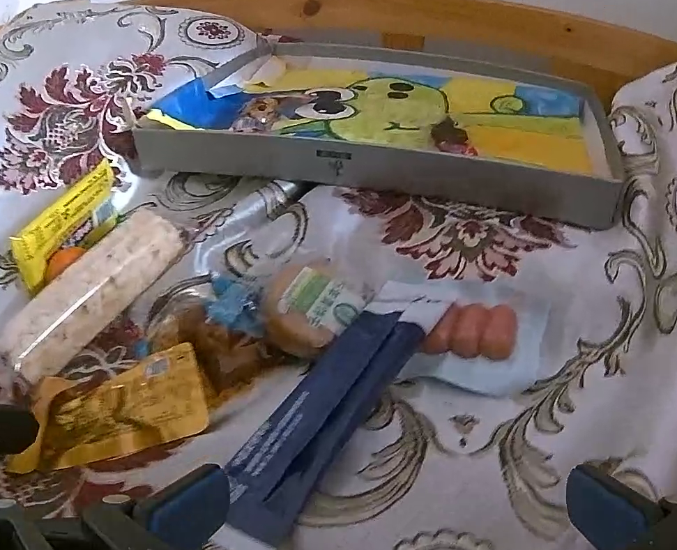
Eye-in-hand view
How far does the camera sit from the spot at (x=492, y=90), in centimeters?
It's 49.1 centimeters away.

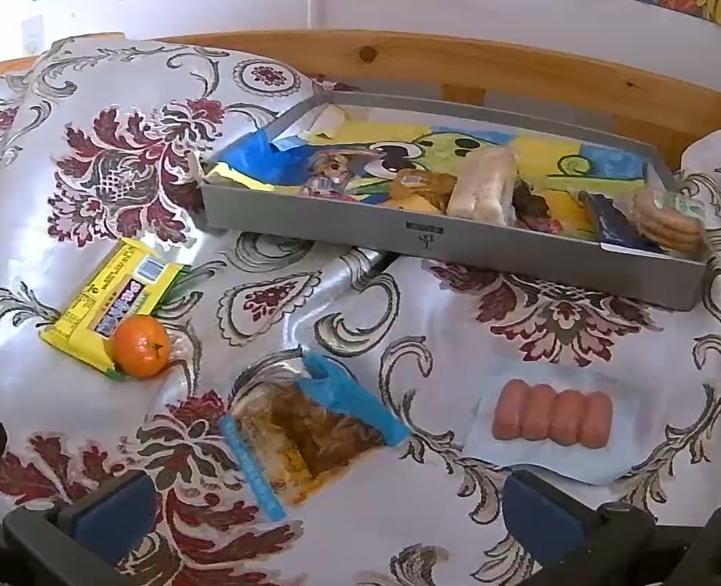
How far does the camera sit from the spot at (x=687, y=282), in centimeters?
It's 28.9 centimeters away.

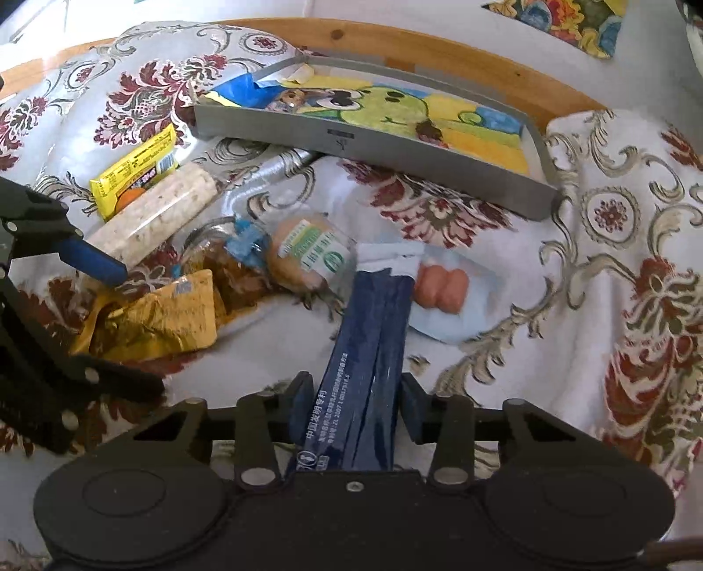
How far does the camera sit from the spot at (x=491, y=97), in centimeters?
It's 38.9 centimeters away.

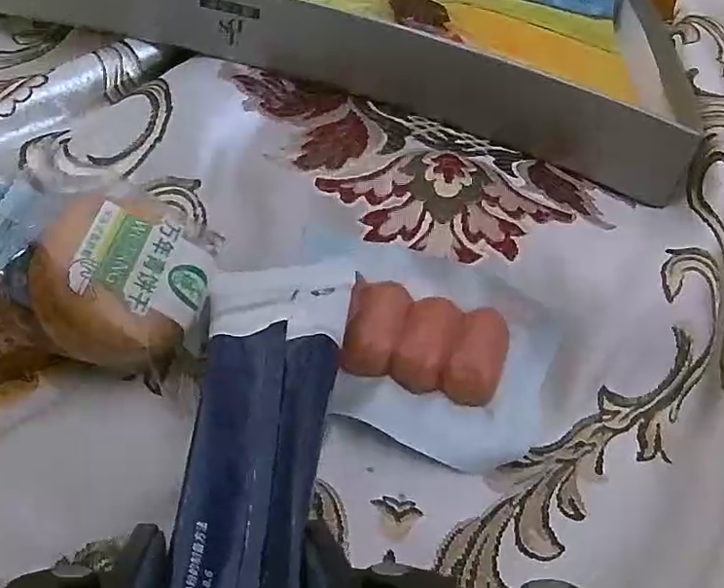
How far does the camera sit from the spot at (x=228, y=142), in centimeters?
It's 25.1 centimeters away.

